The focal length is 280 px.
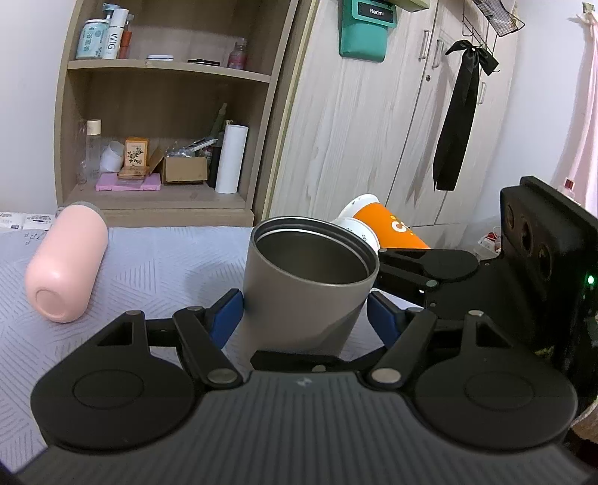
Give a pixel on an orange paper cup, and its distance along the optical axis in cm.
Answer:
(388, 227), 33.5 cm

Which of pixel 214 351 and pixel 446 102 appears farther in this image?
pixel 446 102

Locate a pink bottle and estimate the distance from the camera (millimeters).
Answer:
(65, 261), 143 millimeters

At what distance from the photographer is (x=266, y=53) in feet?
1.87

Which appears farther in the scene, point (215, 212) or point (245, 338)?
point (215, 212)

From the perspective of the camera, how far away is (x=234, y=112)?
73.5 centimetres

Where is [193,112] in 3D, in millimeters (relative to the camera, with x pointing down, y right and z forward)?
(-354, -330, 741)

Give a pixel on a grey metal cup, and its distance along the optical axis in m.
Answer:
[302,287], 0.118 m

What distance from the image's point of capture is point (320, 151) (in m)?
0.63

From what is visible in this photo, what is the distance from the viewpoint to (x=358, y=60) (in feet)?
1.81

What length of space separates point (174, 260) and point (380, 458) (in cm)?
27.8

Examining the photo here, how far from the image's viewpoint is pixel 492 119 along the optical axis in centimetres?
95.2

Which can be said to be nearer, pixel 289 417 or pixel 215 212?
pixel 289 417

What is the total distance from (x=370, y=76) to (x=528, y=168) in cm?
96.4

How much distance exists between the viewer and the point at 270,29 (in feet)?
1.82

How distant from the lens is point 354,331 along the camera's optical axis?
0.24 meters

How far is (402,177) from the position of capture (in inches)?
31.68

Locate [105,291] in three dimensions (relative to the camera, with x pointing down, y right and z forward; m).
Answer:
(0.055, -0.176, 0.198)

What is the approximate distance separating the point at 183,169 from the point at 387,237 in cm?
55.0

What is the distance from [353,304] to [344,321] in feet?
0.03

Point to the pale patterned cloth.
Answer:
(157,261)
